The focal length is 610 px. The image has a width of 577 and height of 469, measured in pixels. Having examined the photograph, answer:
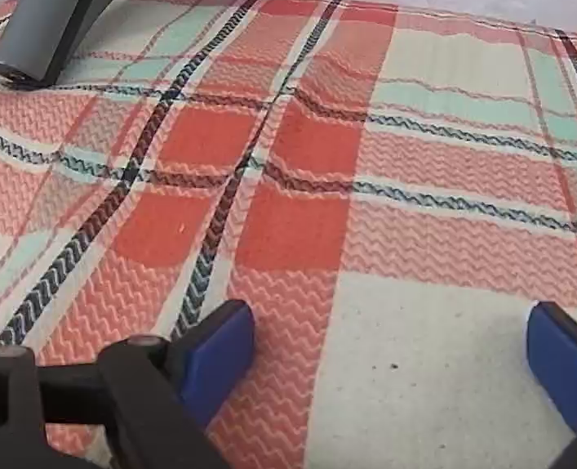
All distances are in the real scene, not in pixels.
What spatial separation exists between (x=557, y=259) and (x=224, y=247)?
0.332ft

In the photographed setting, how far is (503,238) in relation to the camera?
0.182 m

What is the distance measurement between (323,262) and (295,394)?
4.7 centimetres

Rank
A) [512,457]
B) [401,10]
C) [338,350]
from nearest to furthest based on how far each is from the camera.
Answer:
1. [512,457]
2. [338,350]
3. [401,10]

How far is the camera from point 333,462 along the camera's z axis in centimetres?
12.5

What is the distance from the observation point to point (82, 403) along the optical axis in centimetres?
9.4

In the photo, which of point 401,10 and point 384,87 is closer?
point 384,87

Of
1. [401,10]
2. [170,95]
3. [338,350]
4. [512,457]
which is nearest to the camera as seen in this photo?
[512,457]

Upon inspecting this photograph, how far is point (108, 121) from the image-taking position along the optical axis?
0.238 meters

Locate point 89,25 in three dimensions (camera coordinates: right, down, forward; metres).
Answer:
(-0.110, -0.108, 0.302)

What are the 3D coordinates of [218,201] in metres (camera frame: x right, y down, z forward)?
(-0.023, -0.010, 0.197)

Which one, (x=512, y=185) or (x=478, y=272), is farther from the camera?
(x=512, y=185)

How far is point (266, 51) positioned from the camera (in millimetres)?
287

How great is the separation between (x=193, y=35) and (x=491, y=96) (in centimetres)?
15.6

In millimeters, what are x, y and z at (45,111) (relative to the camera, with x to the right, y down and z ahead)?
(-106, -49, 243)

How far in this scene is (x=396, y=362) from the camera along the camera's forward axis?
0.146 metres

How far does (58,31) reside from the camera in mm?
266

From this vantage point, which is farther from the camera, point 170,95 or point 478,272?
point 170,95

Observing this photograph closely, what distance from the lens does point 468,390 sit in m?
0.138

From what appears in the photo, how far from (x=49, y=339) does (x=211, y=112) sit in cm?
12.1

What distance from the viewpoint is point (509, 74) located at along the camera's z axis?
0.280 m

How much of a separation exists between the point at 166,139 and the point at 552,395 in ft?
0.541

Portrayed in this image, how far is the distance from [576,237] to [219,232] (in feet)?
0.376
